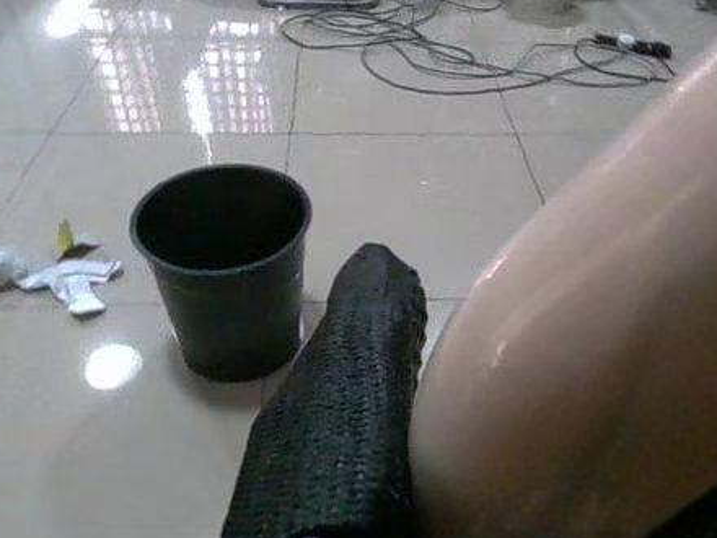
the spot at (387,467) distance to camera: 0.061 m.
the spot at (5,291) z-depth: 1.066 m.
extra camera distance the spot at (287,70) compared to the spot at (199,383): 0.670 m.
camera range to the spot at (624,300): 0.064 m.
depth order the spot at (414,300) vs the spot at (157,137) - farther: The spot at (157,137).
the spot at (414,300) to the spot at (287,70) dist: 1.598 m.
direct distance the spot at (199,383)–the spot at (624,300): 0.917 m.
